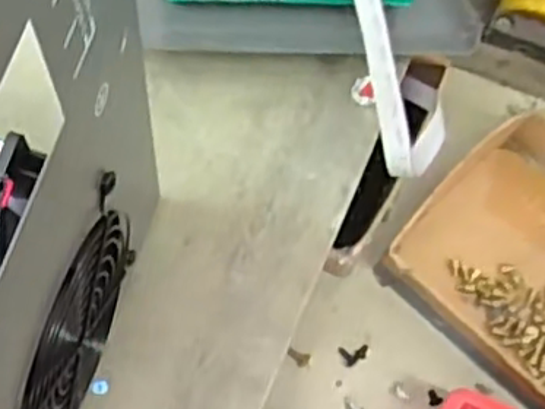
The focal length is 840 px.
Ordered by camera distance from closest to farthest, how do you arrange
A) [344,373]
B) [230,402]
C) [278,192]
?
[230,402], [278,192], [344,373]

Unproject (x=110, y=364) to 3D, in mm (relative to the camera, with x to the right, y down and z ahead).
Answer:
(-86, 85, 436)

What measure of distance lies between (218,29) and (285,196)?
0.102m

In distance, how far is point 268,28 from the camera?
1.599 ft

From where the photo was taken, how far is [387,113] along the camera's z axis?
44.1cm

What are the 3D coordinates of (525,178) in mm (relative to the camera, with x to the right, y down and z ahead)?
(160, -15, 567)

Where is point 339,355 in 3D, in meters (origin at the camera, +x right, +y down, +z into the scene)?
(0.041, 0.095, 0.530)

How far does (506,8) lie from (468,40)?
8.7 cm

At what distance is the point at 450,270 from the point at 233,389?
180 millimetres

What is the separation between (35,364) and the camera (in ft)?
0.974

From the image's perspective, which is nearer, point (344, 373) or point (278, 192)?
point (278, 192)

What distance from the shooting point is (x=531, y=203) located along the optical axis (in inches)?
22.20

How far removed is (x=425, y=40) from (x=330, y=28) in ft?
0.183

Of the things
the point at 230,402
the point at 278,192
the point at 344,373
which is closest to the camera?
the point at 230,402

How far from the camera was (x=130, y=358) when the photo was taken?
1.438 feet

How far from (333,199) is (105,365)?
15.6cm

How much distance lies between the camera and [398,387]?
52.5cm

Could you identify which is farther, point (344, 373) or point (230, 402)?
point (344, 373)

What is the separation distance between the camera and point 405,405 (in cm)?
52.2

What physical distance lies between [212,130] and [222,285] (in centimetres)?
9.2

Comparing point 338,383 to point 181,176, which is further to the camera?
point 338,383

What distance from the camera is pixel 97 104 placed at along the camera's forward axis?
273 mm

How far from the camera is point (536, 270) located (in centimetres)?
55.3
